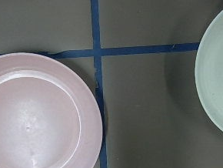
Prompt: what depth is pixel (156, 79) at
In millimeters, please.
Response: About 486 millimeters from the camera.

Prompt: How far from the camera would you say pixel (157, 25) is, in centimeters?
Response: Roughly 48.0 centimeters from the viewpoint.

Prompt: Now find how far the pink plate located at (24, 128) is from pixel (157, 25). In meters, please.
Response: It's about 0.229 meters.

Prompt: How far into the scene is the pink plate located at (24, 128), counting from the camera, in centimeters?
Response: It's about 48.7 centimeters away.

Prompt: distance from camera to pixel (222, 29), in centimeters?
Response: Roughly 46.4 centimeters from the viewpoint.

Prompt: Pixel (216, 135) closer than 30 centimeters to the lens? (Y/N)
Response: N

